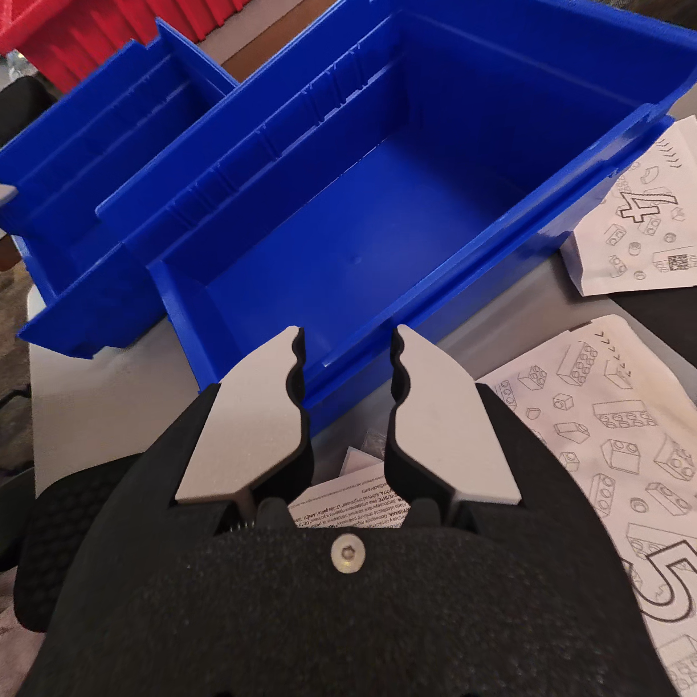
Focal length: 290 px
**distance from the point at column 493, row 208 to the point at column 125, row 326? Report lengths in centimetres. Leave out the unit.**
36.9

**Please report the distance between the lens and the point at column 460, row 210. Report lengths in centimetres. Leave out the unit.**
24.7

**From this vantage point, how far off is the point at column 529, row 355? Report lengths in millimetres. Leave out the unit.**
207

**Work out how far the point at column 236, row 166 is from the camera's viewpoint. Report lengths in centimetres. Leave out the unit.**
23.7

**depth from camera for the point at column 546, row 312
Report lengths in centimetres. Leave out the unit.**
22.4

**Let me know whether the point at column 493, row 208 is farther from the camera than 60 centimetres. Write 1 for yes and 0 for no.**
0

